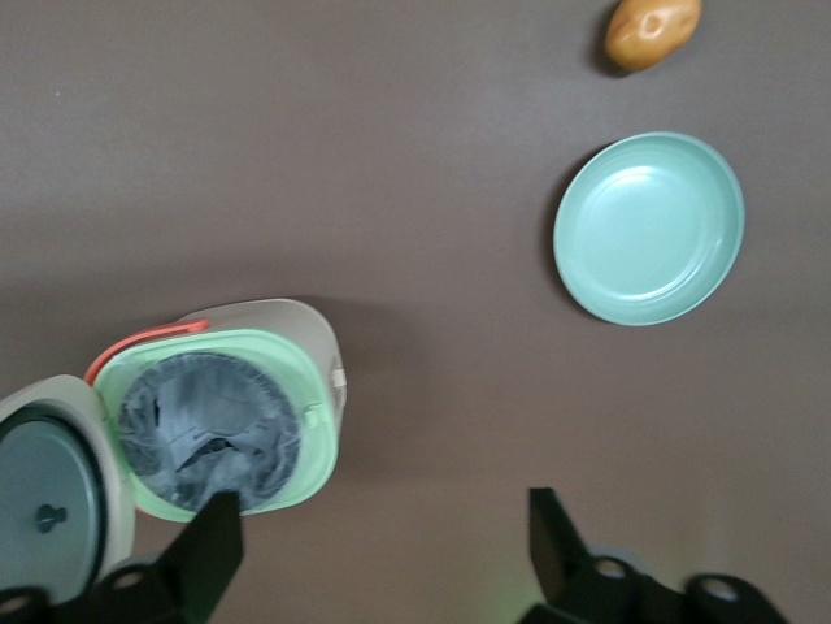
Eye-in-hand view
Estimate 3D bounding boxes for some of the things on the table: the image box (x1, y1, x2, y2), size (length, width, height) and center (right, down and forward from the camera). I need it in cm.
1. light blue plate: [553, 133, 744, 325], [19.4, 19.3, 2.2], [24.3, -8.4, 52.6] cm

